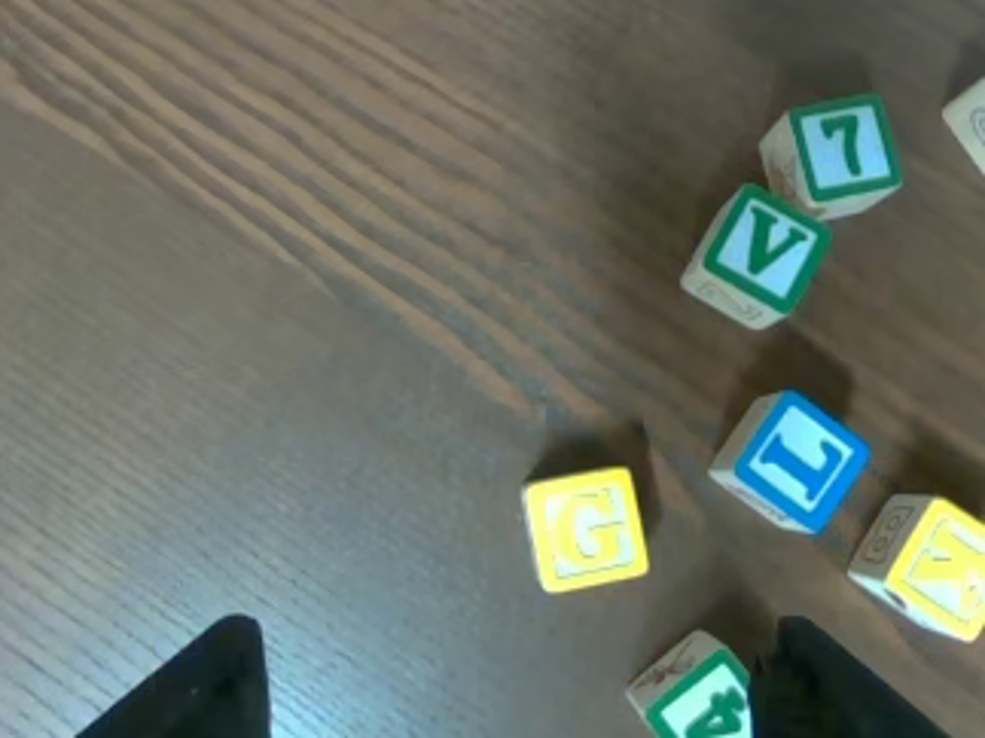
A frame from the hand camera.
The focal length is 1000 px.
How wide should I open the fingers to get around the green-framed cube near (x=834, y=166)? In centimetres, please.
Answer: about 3.7 cm
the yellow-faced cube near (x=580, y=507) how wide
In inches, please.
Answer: about 1.2 in
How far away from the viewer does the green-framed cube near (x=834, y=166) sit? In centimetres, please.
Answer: about 29.3 cm
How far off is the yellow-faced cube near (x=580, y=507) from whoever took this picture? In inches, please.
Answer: about 10.9 in
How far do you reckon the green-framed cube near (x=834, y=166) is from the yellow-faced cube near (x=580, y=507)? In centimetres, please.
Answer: about 12.5 cm
